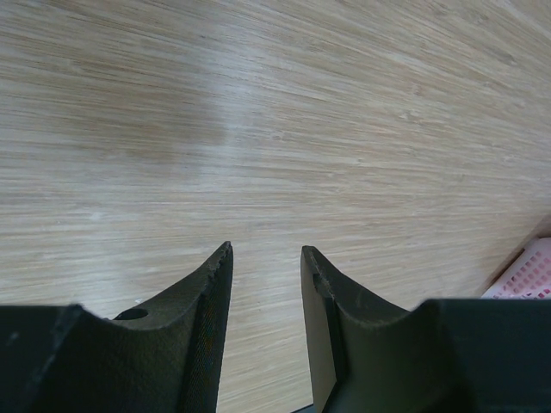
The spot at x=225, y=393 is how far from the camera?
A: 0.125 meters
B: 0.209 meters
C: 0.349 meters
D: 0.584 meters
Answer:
C
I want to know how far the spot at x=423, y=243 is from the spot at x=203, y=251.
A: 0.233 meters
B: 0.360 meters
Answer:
A
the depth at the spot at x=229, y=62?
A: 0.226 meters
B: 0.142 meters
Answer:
B
